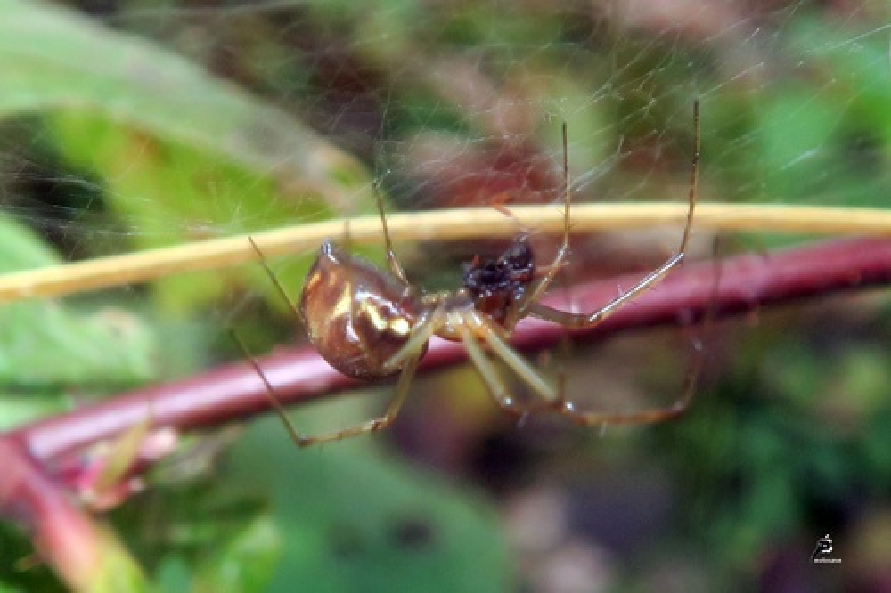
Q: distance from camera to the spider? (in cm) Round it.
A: 5cm
